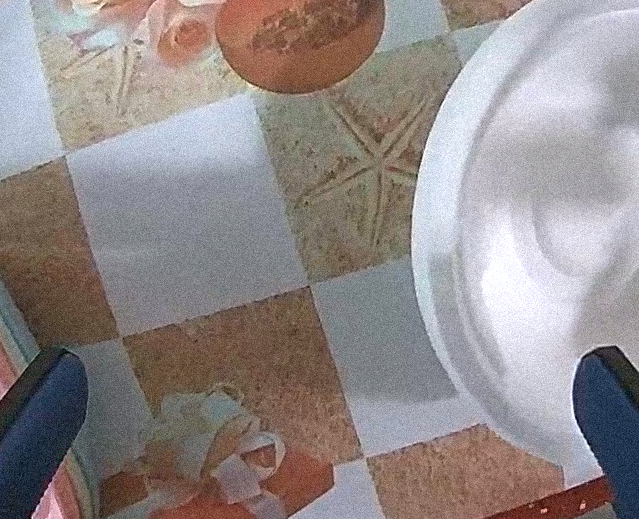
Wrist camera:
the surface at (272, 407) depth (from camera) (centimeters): 18.7
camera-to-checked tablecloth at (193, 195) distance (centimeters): 17.6
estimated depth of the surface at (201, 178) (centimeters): 17.5
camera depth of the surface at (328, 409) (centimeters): 18.7
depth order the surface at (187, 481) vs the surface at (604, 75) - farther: surface at (187, 481)
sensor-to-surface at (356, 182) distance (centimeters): 17.5
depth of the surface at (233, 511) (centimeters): 19.4
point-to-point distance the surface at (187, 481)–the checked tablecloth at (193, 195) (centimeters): 10.0
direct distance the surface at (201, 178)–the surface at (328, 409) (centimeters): 8.4
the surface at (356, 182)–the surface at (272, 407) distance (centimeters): 7.8
